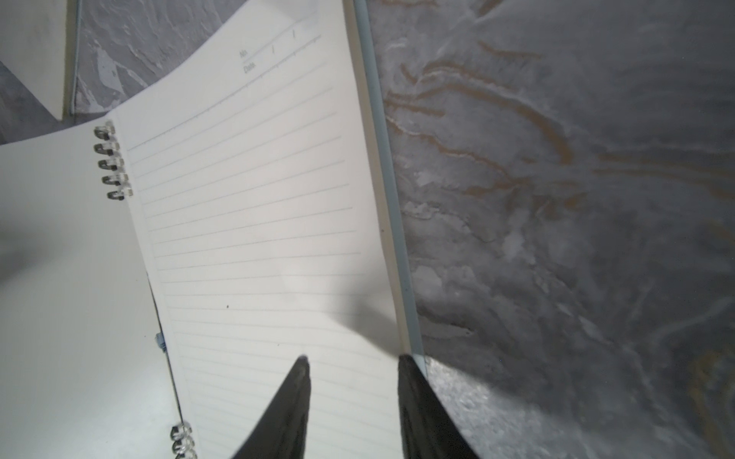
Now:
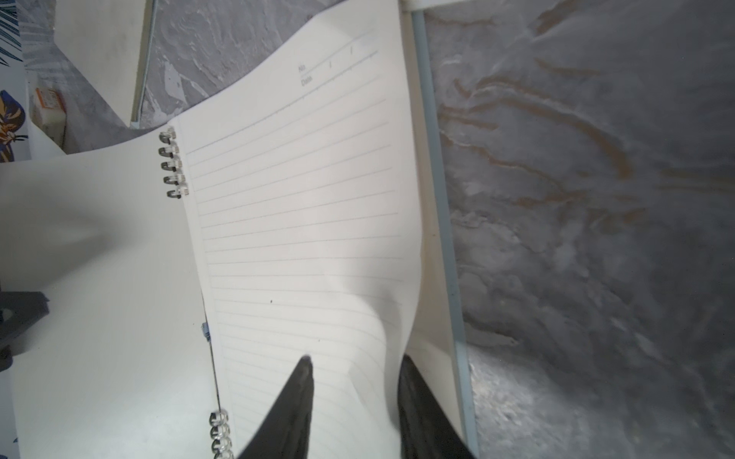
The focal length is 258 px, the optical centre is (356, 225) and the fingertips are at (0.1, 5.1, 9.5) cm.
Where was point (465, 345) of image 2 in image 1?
[421, 338]
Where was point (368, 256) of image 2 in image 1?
[325, 254]
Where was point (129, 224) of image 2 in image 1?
[65, 230]
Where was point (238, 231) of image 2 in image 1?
[188, 233]
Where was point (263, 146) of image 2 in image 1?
[208, 139]
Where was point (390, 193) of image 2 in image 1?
[344, 187]
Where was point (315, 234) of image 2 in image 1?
[269, 233]
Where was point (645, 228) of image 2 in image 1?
[585, 212]
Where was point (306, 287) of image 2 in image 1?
[262, 289]
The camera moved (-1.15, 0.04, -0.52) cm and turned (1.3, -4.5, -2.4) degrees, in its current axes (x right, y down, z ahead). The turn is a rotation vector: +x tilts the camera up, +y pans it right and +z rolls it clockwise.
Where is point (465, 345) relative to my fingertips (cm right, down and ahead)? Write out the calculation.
Match in image 1: (421, 338)
Lens distortion: small
With the camera's turn undone = (421, 338) rotated by (-1.3, 4.5, 2.4) degrees = (439, 351)
Disparity in x = 439 - 465 = -26 px
Pixels from centre = 439 - 356 = 83 px
Depth = (focal length * move right - pixels from centre * move ahead) / disparity = (258 * (-1.15) - 83 * (-0.52)) / (-26) = (-296.7 - (-43.16)) / (-26) = -253.54 / (-26) = 9.8 cm
Right of the camera: about 4.1 cm
Down from the camera: about 4.3 cm
From the fingertips = (right, down, depth) - fingertips = (4.1, 4.3, 9.8) - (0.1, 5.1, 9.5) = (4.0, -0.8, 0.3) cm
Would the fingertips close on that exact spot? maybe
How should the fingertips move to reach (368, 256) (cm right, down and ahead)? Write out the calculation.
Match in image 1: (325, 254)
Lens distortion: small
With the camera's turn undone = (325, 254) rotated by (-1.3, 4.5, 2.4) degrees = (344, 259)
Disparity in x = 344 - 368 = -24 px
Pixels from centre = 344 - 356 = -12 px
Depth = (focal length * move right - pixels from centre * move ahead) / disparity = (258 * (-1.15) - (-12) * (-0.52)) / (-24) = (-296.7 - 6.24) / (-24) = -302.94 / (-24) = 12.6 cm
Right of the camera = (x - centre x) * depth / focal length = (368 - 356) * 12.6 / 258 = 0.6 cm
Down from the camera = (y - centre y) * depth / focal length = (256 - 225) * 12.6 / 258 = 1.5 cm
From the fingertips = (right, down, depth) - fingertips = (0.6, 1.5, 12.6) - (0.1, 5.1, 9.5) = (0.5, -3.6, 3.1) cm
Would the fingertips close on that exact spot? no
